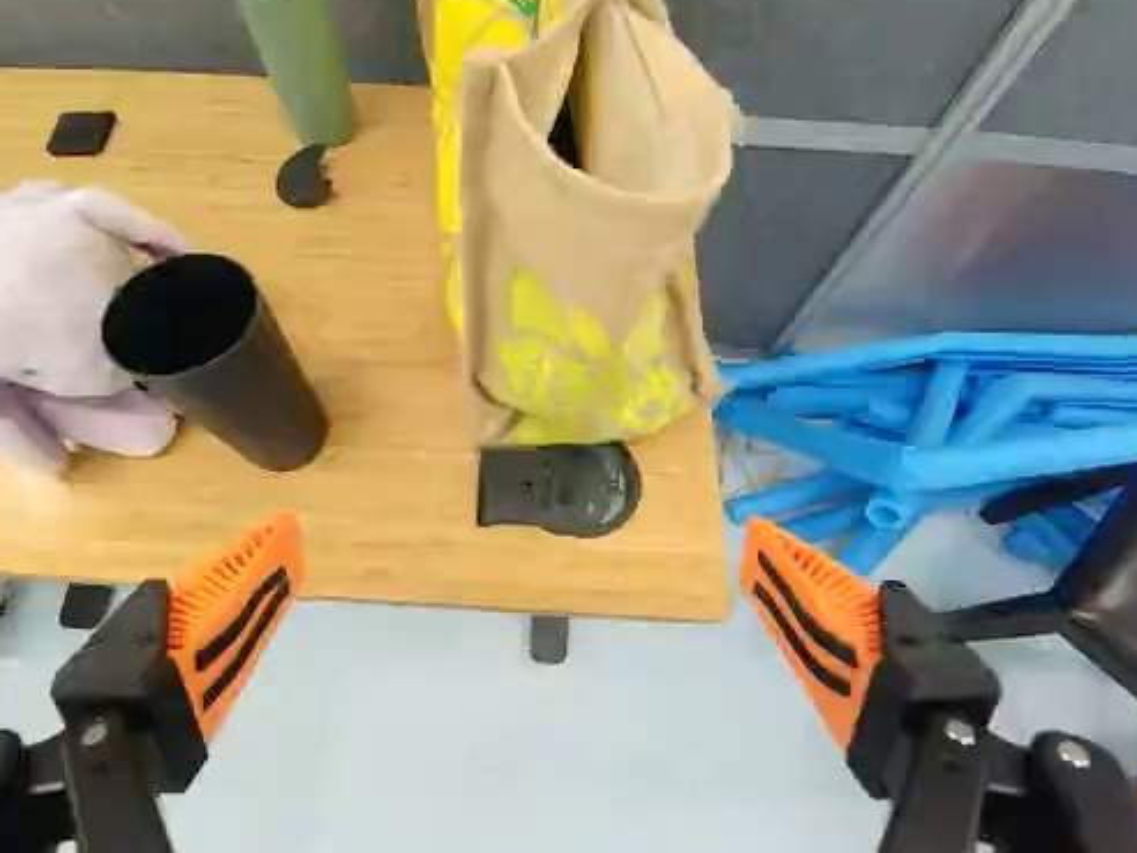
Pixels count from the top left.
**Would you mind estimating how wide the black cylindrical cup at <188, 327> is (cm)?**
It's about 8.4 cm across.

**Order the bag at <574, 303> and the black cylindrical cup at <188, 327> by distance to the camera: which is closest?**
Should be the bag.

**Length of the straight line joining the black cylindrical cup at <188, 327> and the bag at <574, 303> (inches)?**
Best guess: 10.6 in.

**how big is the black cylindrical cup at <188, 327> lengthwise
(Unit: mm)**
close to 165 mm

